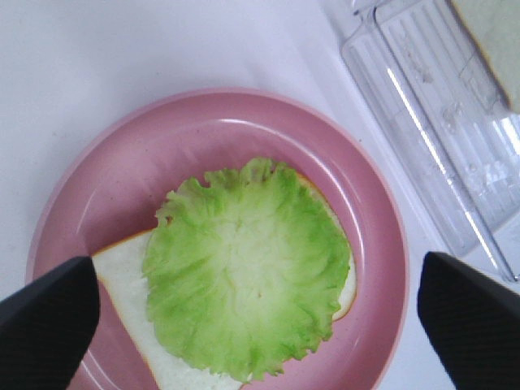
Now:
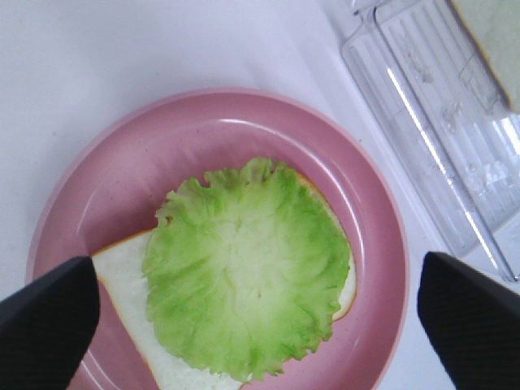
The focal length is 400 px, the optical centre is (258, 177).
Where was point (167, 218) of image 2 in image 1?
moved
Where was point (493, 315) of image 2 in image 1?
on the gripper
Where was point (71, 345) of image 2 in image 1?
on the gripper
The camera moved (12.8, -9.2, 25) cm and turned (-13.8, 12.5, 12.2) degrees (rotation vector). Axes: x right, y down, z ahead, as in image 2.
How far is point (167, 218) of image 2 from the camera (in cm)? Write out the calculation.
In image 1: it moved, so can't triangulate
Depth by eye ≈ 19.0 cm
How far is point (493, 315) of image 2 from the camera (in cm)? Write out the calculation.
In image 1: it moves with the camera, so can't triangulate
Depth by eye ≈ 8.8 cm
